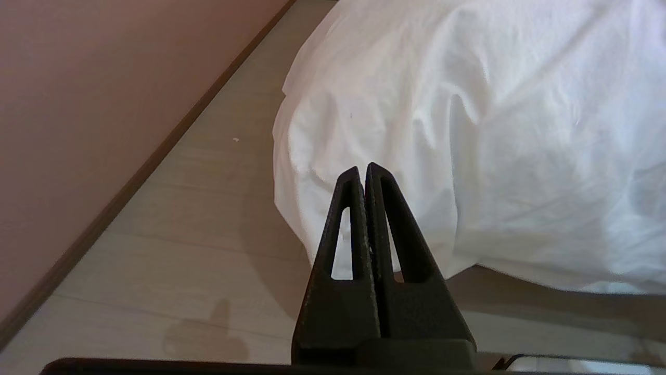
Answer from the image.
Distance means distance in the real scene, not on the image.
Question: Work out how far point (x=439, y=200) is from point (x=537, y=216). Roughly is fine.
Answer: Roughly 11 centimeters.

Question: I want to know how far point (x=423, y=203) is from the camera. Roughly is fine.
Answer: Roughly 37 centimeters.

Question: Next, the distance between point (x=300, y=22) and point (x=628, y=237). Roughly is fine.
Answer: Roughly 189 centimeters.

Question: Which one is less deep in the scene, point (x=300, y=22) or point (x=13, y=217)?
Answer: Point (x=13, y=217).

Question: Estimate the distance from the camera to point (x=439, y=200). Roughly is fine.
Answer: Roughly 37 centimeters.

